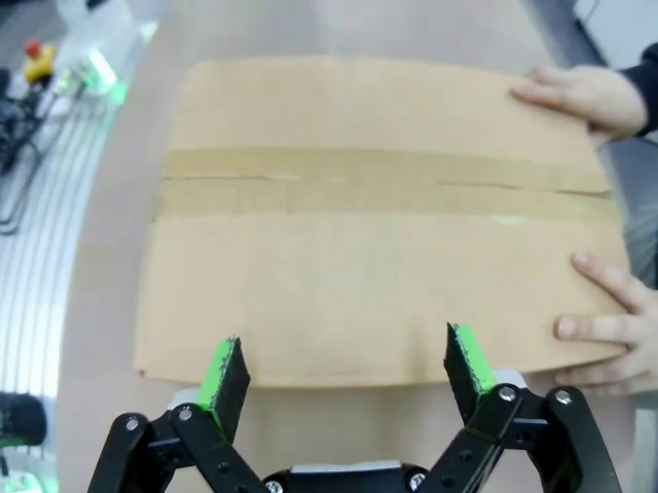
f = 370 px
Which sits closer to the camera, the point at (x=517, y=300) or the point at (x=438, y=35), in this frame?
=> point at (x=517, y=300)
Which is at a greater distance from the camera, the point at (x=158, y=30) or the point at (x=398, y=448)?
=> point at (x=158, y=30)
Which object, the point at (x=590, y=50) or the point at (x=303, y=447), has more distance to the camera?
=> point at (x=590, y=50)
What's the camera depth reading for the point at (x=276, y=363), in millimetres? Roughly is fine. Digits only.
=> 189
